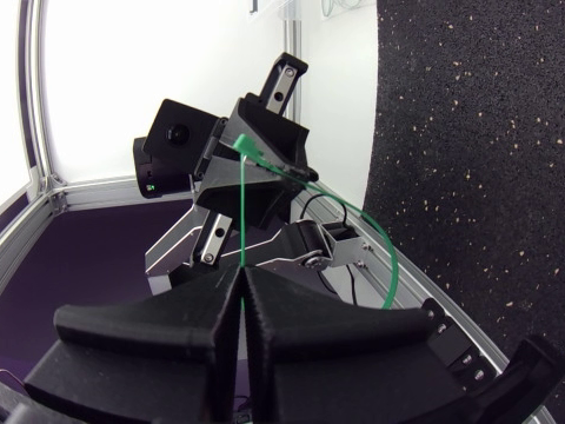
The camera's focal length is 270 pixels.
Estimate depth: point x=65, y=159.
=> In this image, the depth of point x=65, y=159 is roughly 58.3 centimetres.
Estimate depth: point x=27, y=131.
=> In this image, the depth of point x=27, y=131 is roughly 45.9 centimetres.
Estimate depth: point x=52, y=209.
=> In this image, the depth of point x=52, y=209 is roughly 56.4 centimetres.
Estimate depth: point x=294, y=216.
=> In this image, the depth of point x=294, y=216 is roughly 81.5 centimetres.
